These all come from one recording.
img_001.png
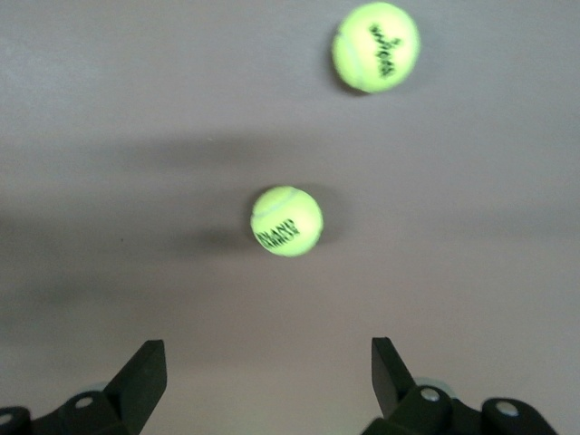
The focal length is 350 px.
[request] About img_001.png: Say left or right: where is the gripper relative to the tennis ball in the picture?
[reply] left
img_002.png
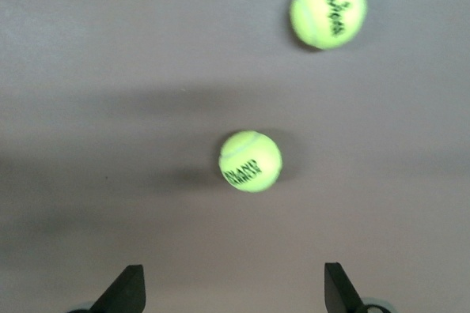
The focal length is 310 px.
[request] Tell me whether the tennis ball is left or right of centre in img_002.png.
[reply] right
